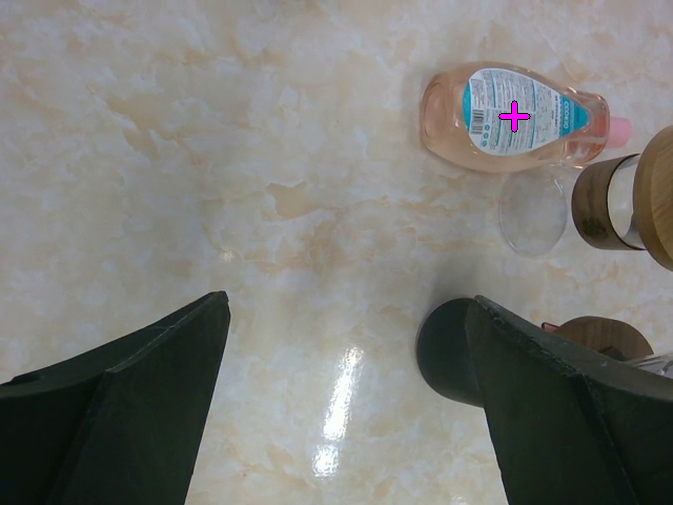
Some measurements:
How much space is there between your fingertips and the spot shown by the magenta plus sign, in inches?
The gap is 10.1 inches.
